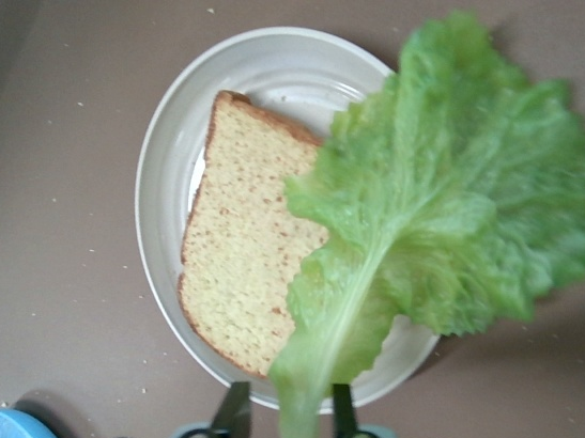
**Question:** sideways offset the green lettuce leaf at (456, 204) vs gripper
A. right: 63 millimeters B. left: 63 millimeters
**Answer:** A.

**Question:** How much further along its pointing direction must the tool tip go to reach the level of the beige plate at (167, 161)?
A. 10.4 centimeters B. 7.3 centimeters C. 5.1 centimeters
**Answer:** A.

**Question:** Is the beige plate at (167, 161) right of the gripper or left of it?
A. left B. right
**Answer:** A.

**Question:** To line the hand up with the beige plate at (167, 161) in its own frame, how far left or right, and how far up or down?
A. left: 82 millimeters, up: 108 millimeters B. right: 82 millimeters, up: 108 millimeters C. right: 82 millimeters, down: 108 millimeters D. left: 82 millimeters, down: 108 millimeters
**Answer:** A.

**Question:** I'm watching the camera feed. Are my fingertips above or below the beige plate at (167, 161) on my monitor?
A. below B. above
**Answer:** A.

